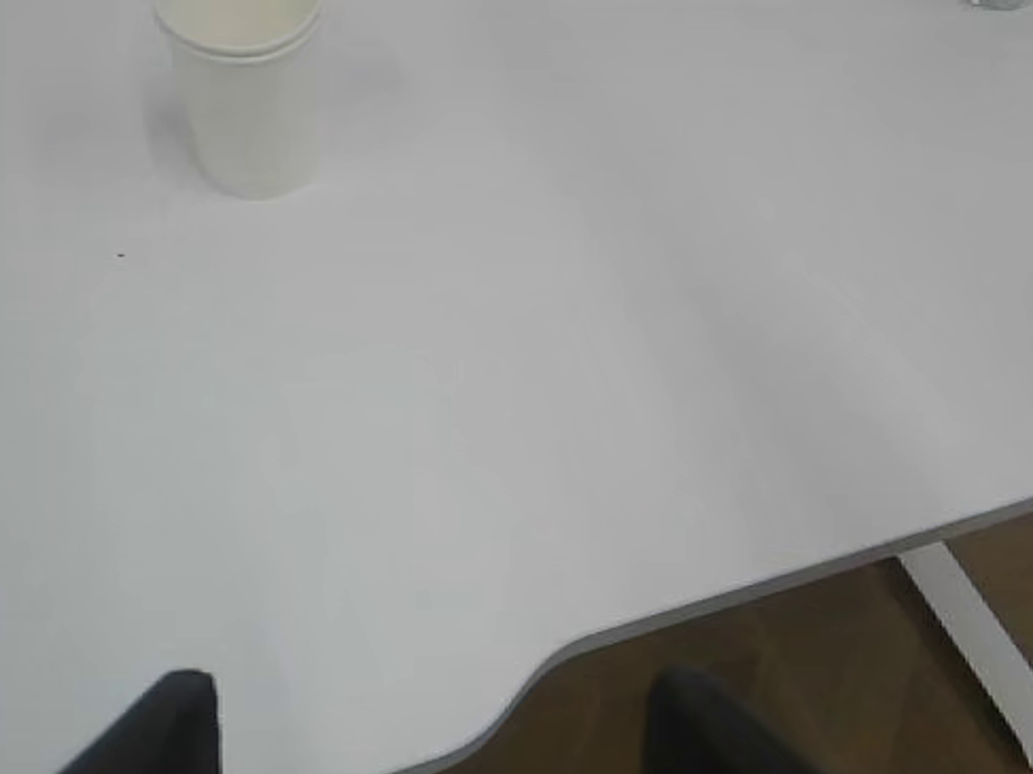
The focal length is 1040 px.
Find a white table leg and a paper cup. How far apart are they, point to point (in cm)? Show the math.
White table leg: pixel (991, 679), depth ≈ 109.4 cm
Paper cup: pixel (247, 96), depth ≈ 43.4 cm
Gap in the image plane ≈ 76.5 cm
Depth gap = 109.4 − 43.4 = 66.0 cm
Distance = √(gap in the image plane² + depth gap²) = √(76.5² + 66.0²) = 101.0 cm
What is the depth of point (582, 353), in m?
0.436
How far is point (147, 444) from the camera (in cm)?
40.6
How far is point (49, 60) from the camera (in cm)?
52.4
